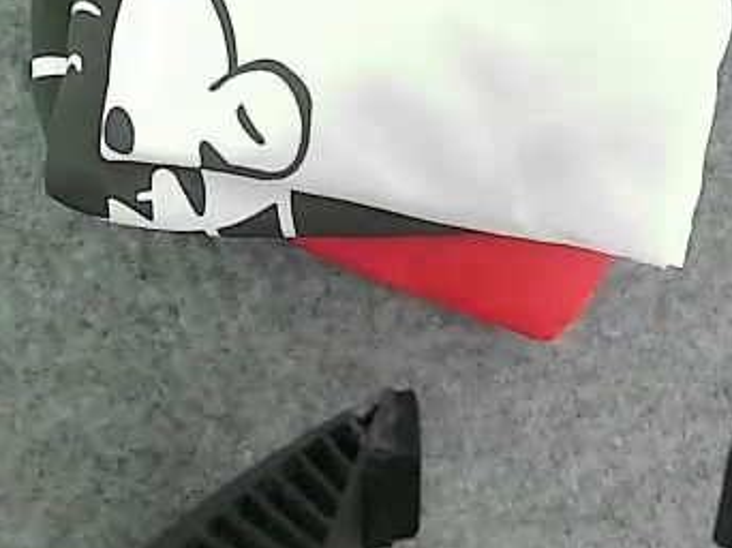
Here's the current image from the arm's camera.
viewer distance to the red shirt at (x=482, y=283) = 26.0 cm
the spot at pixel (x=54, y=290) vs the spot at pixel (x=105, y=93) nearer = The spot at pixel (x=105, y=93)
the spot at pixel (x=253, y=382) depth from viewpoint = 28.0 cm
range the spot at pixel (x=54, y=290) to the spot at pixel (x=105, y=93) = 6.8 cm
